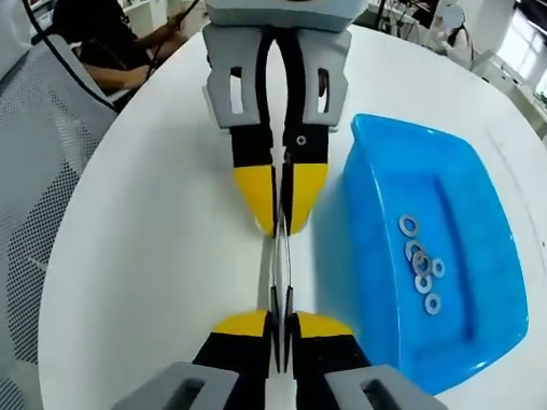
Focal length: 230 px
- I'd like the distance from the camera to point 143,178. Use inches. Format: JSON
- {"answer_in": 6.7}
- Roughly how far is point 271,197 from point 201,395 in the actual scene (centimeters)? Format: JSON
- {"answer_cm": 10.4}
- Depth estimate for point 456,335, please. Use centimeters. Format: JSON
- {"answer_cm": 10.6}
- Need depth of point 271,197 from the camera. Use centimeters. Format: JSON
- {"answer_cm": 12.9}
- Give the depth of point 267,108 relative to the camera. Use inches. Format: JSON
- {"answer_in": 4.7}
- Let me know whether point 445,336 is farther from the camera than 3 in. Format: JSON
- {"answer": true}
